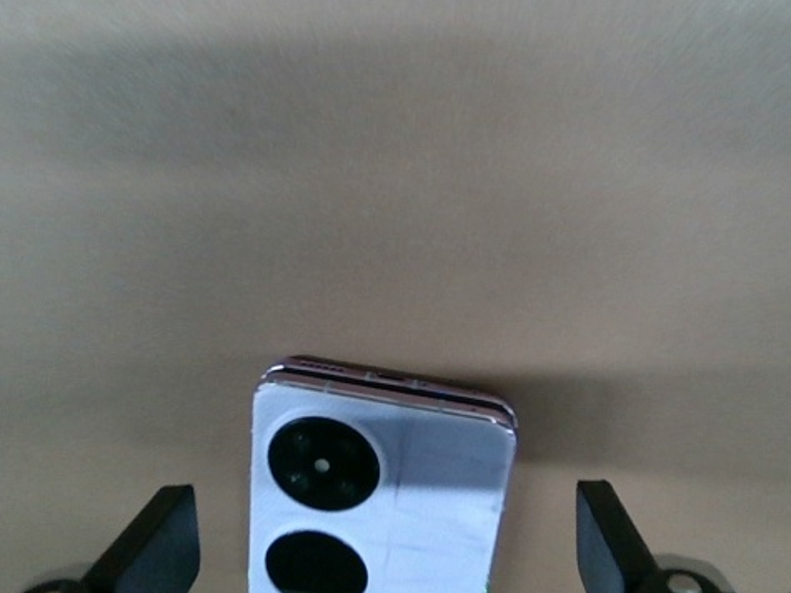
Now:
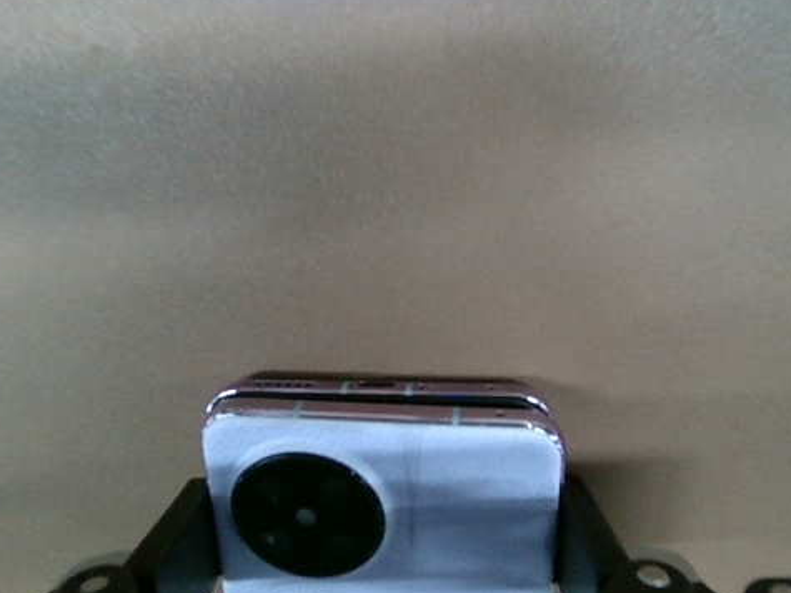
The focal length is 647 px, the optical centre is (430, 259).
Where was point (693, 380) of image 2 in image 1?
[642, 399]
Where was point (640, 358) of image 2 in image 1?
[605, 378]
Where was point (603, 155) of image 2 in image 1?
[595, 231]
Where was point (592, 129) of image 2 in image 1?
[589, 211]
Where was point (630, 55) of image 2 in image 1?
[622, 164]
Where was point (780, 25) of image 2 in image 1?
[729, 157]
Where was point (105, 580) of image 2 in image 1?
on the gripper
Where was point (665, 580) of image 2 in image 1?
on the gripper
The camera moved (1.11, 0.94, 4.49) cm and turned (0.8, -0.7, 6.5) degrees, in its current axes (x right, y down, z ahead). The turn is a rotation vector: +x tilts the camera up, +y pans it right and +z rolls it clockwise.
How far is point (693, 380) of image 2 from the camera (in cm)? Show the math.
Match in image 1: (642, 399)
Lens distortion: small
With the camera's turn undone = (642, 399) rotated by (-0.8, 0.7, -6.5) degrees = (667, 384)
Disparity in x = 667 − 693 = -26 px
Pixels from centre = 667 − 430 = 237 px
Depth = (focal length × move right − pixels from centre × move ahead) / disparity = (647 × 1.11 − 237 × 4.49) / (-26) = (718.17 − 1064.13) / (-26) = -345.96 / (-26) = 13.3 cm
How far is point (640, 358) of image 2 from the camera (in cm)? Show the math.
Match in image 1: (605, 378)
Lens distortion: small
With the camera's turn undone = (605, 378) rotated by (-0.8, 0.7, -6.5) degrees = (627, 367)
Disparity in x = 627 − 640 = -13 px
Pixels from centre = 627 − 430 = 197 px
Depth = (focal length × move right − pixels from centre × move ahead) / disparity = (647 × 1.11 − 197 × 4.49) / (-13) = (718.17 − 884.53) / (-13) = -166.36 / (-13) = 12.8 cm
